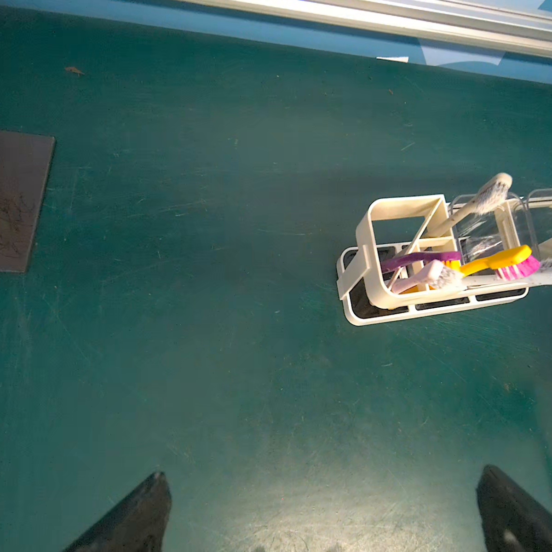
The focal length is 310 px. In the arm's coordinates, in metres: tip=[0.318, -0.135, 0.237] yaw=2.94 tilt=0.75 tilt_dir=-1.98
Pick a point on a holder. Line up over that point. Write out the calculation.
Holder: at (364, 233)
Where the gripper would land: (280, 416)
Gap right in the picture ≈ 0.059 m
Gap up in the picture ≈ 0.140 m
Picture right, in the arm's axes = (cos(yaw), sin(yaw)) = (cos(2.94), sin(2.94)) = (-0.980, 0.200)
Picture up, in the arm's axes = (-sin(yaw), cos(yaw)) = (-0.200, -0.980)
Move = gap right × picture right + gap up × picture up = 0.059 × (-0.980, 0.200) + 0.140 × (-0.200, -0.980) = (-0.086, -0.125) m
New position = tip + move = (0.318, -0.135) + (-0.086, -0.125) = (0.232, -0.260) m
Distance to move = √((-0.086)² + (-0.125)²) = 0.152 m
Lined up to begin with (within 0.02 m)? 0.152 ≥ 0.02, so no
